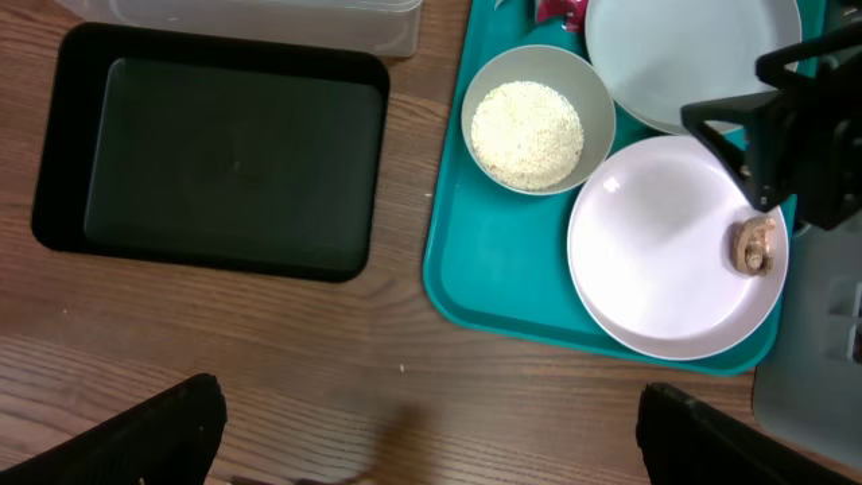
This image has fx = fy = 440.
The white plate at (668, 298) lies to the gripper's right.
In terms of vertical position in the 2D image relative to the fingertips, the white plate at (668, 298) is further up.
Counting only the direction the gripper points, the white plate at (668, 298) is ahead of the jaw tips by 24.6 centimeters.
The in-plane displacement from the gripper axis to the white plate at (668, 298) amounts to 20.4 centimeters right and 13.6 centimeters down.
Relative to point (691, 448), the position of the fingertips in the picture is higher.
